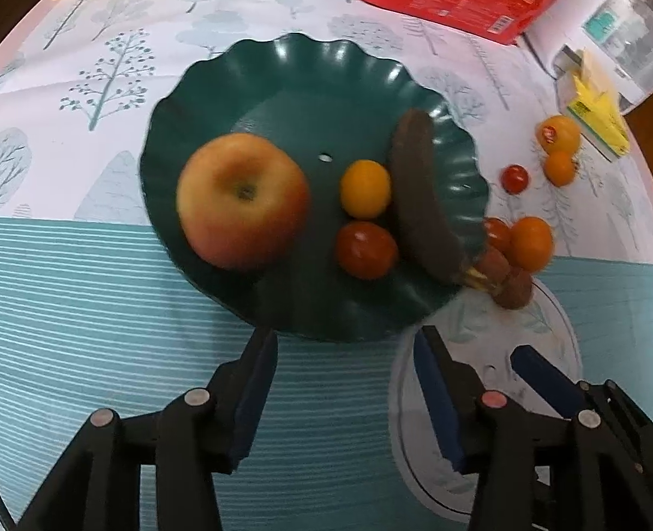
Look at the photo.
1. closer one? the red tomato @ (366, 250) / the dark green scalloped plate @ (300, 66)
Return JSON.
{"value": "red tomato"}
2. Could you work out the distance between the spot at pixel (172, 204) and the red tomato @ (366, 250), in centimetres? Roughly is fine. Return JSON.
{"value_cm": 11}
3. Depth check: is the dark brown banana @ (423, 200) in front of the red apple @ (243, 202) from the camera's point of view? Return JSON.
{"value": false}
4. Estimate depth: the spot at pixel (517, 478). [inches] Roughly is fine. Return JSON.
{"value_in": 2}
